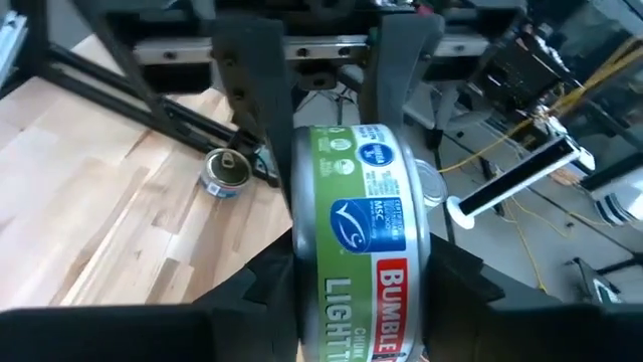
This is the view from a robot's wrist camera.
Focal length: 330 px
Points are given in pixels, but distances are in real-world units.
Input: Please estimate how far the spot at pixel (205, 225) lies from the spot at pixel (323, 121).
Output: 1933 mm.
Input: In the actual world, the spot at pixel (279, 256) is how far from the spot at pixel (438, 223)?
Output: 2510 mm.
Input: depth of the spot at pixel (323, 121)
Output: 2408 mm.
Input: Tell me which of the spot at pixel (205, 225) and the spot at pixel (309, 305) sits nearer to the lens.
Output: The spot at pixel (309, 305).
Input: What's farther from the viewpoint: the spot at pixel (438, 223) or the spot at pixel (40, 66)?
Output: The spot at pixel (438, 223).
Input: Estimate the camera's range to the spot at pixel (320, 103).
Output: 2533 mm.
